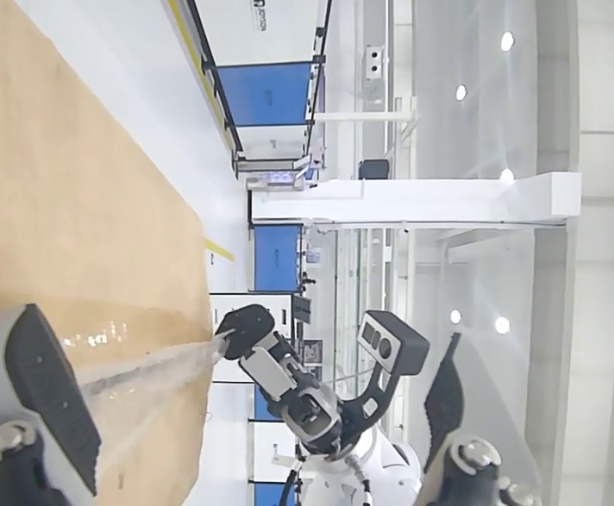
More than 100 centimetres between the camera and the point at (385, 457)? No
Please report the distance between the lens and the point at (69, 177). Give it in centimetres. 15.0
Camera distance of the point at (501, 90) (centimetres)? 709.5
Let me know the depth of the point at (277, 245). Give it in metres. 7.921
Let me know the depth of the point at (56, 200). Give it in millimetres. 139
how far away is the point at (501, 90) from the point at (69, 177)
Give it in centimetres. 796.0
